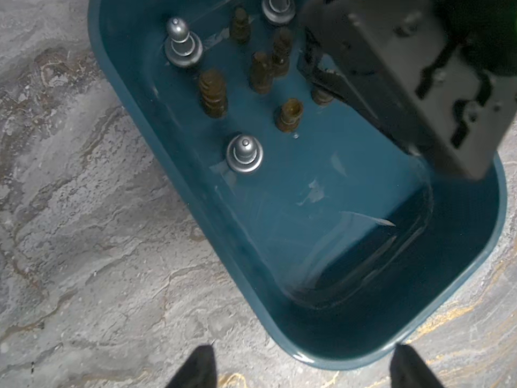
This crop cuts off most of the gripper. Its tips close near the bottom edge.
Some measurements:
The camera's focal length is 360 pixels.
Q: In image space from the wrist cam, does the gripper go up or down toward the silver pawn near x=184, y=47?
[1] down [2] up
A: 2
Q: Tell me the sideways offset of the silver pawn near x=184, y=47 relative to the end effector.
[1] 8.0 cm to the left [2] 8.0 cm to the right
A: 1
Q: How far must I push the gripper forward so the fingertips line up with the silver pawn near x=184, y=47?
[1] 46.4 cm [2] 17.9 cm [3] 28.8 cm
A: 2
